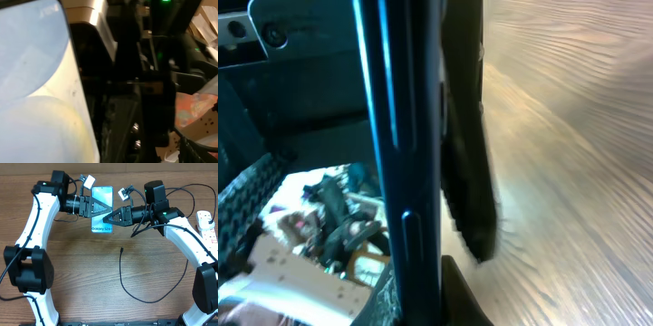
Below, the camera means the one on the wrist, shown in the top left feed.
Q1. how much distance between gripper fingers and the phone near <9, 93>
(in millimeters)
A1. Roughly 68 millimetres.

